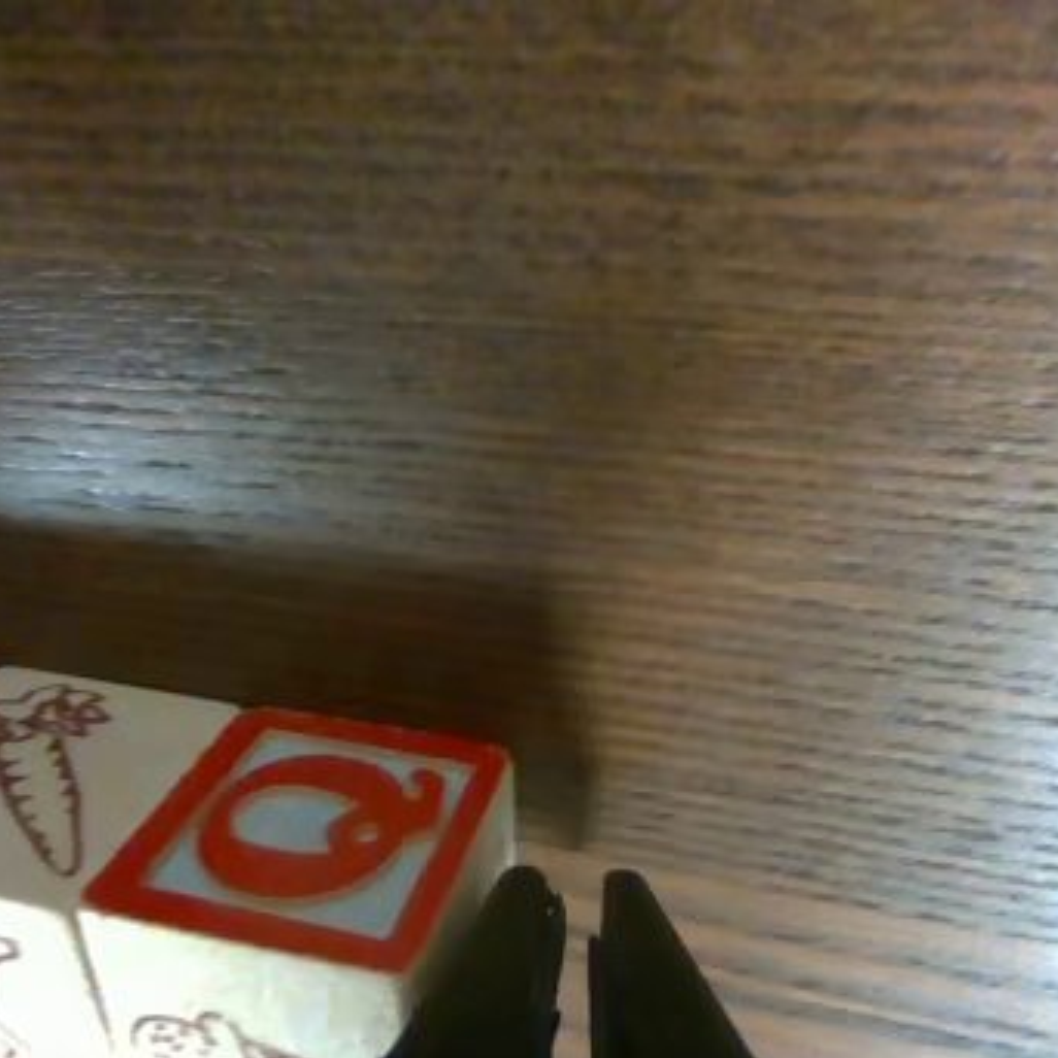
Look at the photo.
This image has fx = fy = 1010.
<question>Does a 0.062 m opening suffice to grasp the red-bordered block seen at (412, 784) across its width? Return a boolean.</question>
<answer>True</answer>
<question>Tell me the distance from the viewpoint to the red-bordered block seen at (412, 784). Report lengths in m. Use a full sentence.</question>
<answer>From where the picture was taken, the red-bordered block seen at (412, 784) is about 0.094 m away.</answer>
